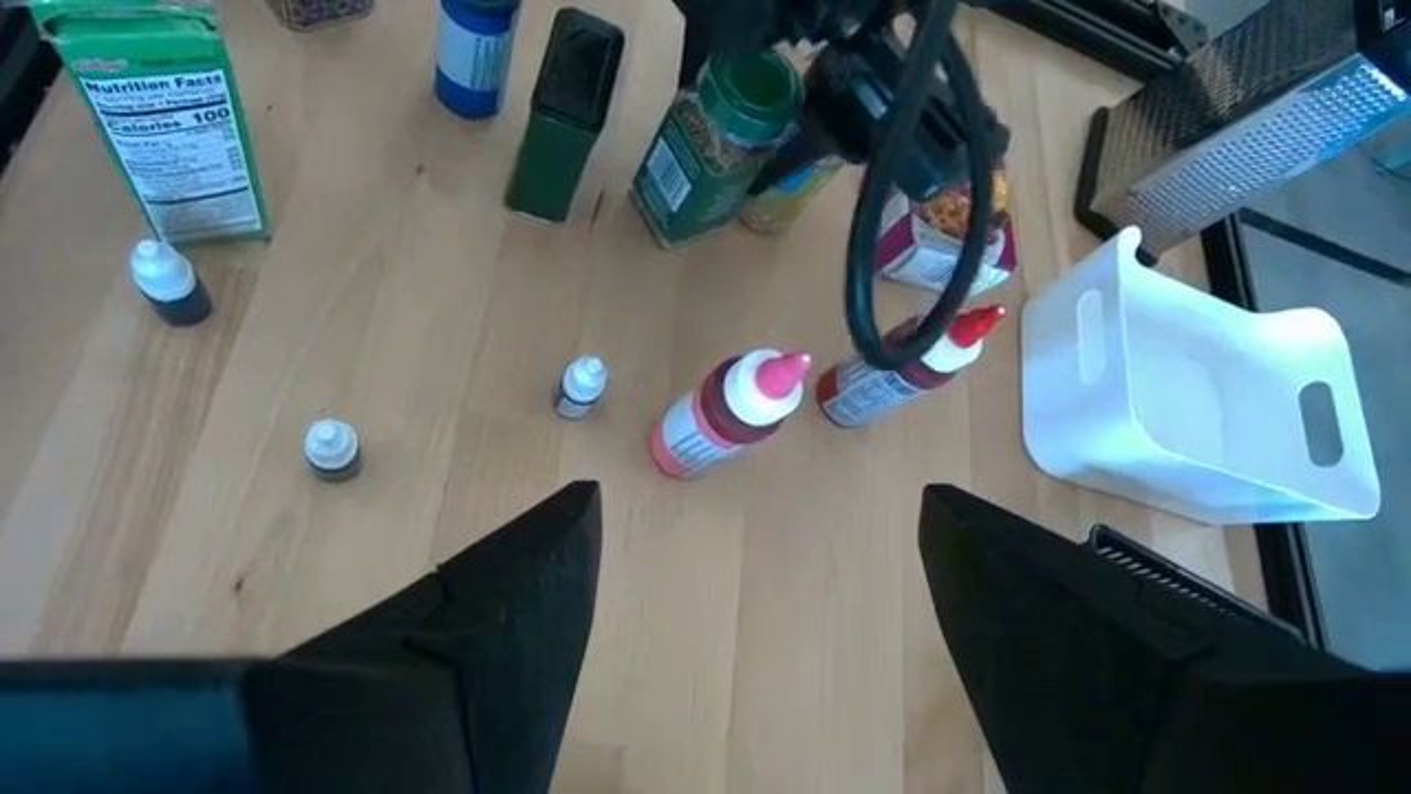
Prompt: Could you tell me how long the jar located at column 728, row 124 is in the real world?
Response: 108 millimeters

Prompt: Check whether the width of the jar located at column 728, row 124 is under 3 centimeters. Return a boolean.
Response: false

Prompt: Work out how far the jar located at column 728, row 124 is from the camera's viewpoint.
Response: 304 millimeters

